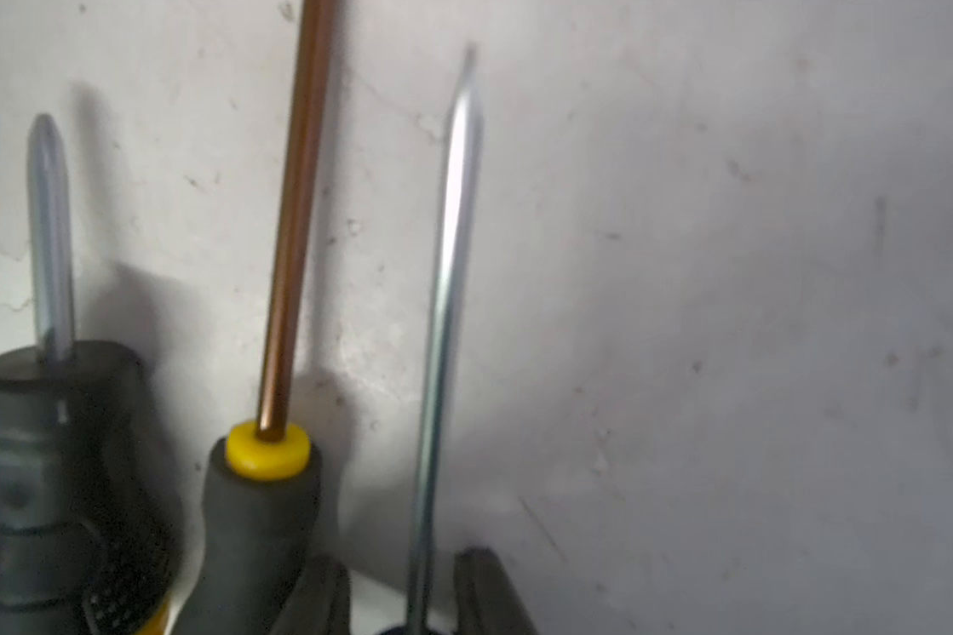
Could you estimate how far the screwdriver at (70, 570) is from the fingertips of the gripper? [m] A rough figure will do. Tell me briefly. The separation between the fingertips and the screwdriver at (70, 570) measures 0.05 meters.
